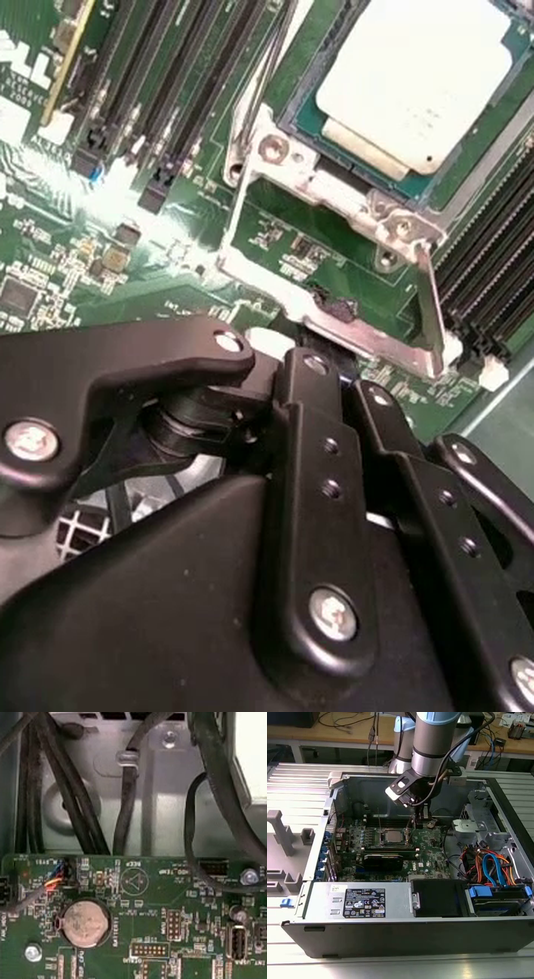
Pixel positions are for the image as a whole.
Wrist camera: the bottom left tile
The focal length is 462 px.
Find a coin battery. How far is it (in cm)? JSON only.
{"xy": [84, 921], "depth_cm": 19.7}
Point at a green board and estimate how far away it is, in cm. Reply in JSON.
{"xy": [179, 971], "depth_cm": 20.1}
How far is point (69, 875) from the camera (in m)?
0.19
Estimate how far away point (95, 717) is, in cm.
20.7
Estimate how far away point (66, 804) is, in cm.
21.4
